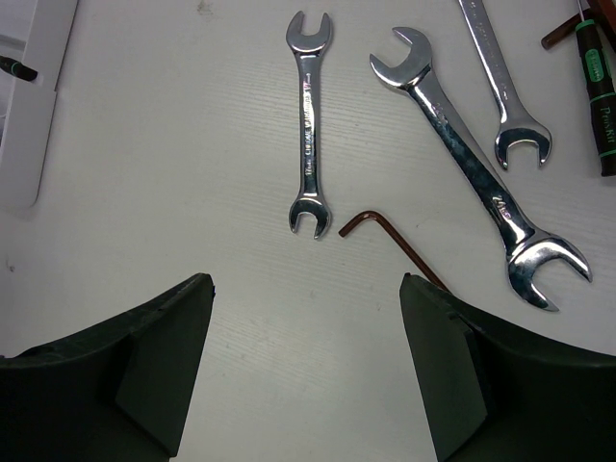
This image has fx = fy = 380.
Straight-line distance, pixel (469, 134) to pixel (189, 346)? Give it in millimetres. Estimated: 231 millimeters.
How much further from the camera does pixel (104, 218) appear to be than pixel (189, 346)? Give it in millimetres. Pixel (104, 218) is farther by 258 millimeters.
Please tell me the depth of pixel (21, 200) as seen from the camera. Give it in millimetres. It's about 396 millimeters away.
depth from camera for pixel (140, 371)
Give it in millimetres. The depth is 87 millimeters.
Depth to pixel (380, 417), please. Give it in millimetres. It's 286 millimeters away.
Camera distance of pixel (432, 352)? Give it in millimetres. Maybe 109 millimeters.
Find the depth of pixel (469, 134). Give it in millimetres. Approximately 262 millimeters.
